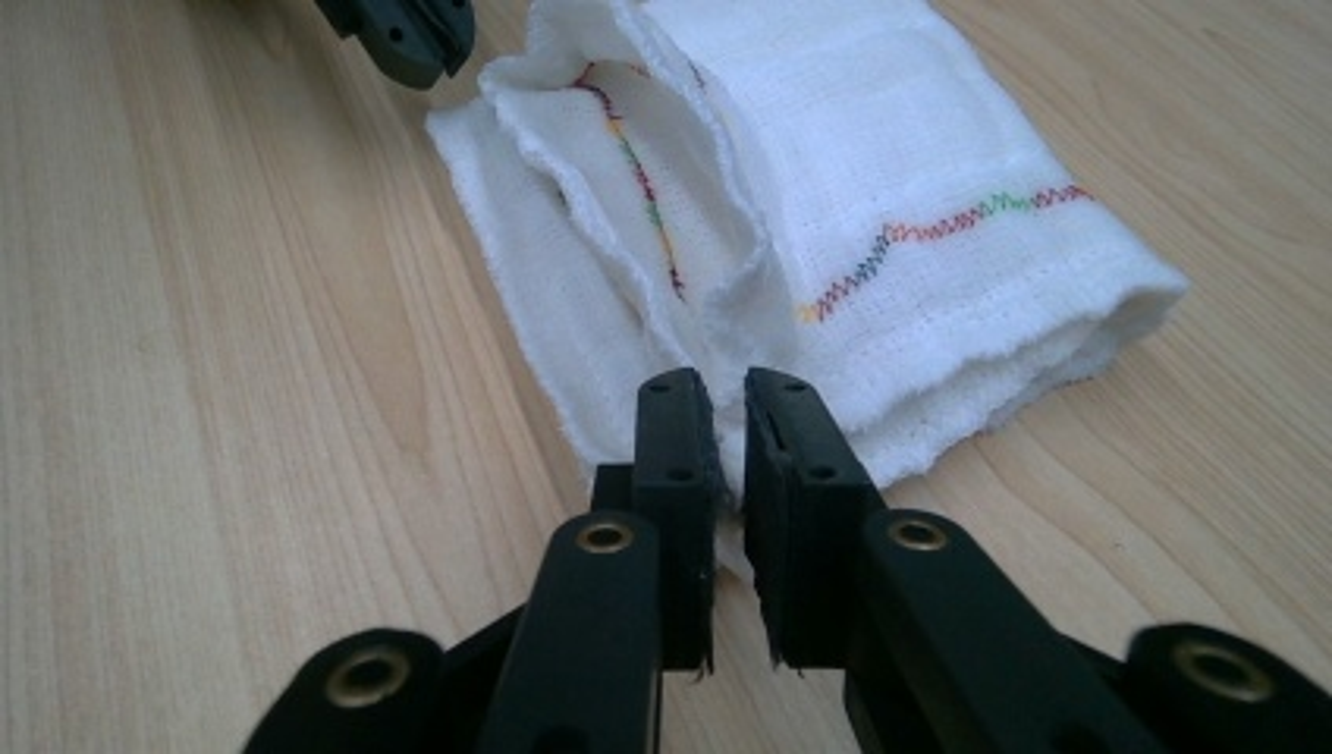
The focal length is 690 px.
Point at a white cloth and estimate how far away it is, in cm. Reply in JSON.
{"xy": [764, 186], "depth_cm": 13.8}
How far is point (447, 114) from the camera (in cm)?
17.8
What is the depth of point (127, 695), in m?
0.114
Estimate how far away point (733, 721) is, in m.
0.118
